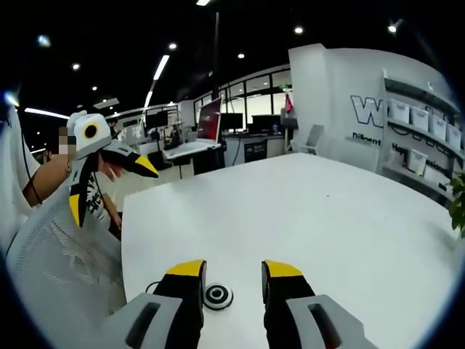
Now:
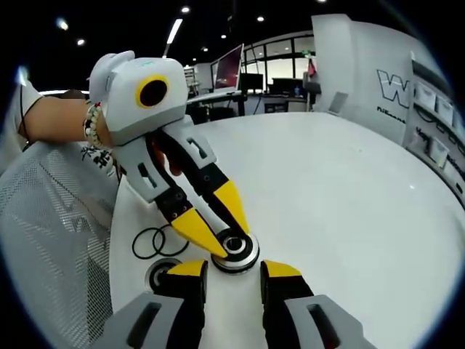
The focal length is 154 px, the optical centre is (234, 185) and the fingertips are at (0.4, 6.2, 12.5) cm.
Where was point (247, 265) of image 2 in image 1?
[227, 304]
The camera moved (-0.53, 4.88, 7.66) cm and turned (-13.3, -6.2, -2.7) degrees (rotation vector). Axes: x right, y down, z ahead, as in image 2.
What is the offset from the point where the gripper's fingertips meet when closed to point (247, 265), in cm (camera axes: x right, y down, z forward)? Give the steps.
Same point in image 1: (227, 304)
Lens distortion: too large to triangulate
Depth by eye ≈ 11.3 cm
Right of the camera ≈ 1.1 cm
Down from the camera ≈ 6.5 cm
From the fingertips = (right, down, depth) - fingertips = (1.1, 6.5, 11.3) - (0.4, 6.2, 12.5) = (0.7, 0.3, -1.2) cm
Would the fingertips close on that exact spot? yes
